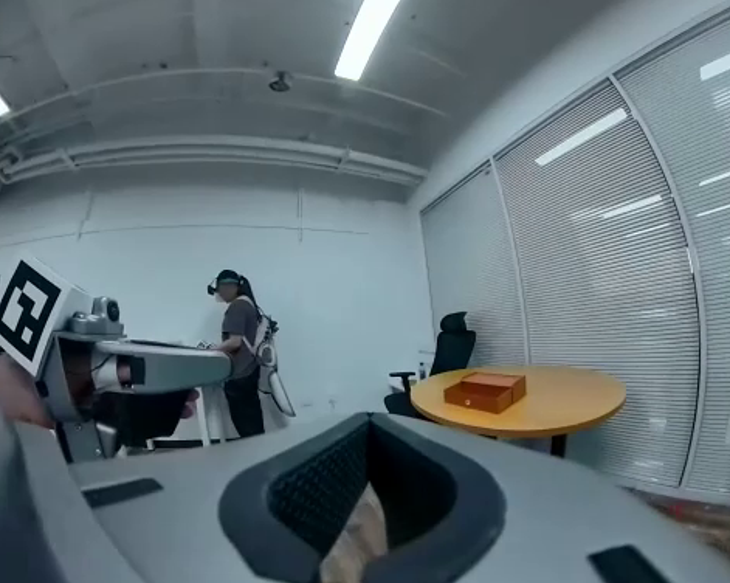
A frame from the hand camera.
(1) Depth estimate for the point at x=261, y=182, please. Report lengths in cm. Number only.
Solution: 244.4
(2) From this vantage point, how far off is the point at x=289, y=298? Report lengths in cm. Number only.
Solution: 234.2
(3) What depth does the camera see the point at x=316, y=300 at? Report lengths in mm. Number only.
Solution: 2429
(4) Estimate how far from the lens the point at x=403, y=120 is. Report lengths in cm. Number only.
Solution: 250.7
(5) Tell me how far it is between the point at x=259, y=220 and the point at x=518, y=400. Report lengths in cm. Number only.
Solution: 265.0
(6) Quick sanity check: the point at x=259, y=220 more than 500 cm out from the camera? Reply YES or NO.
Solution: NO.
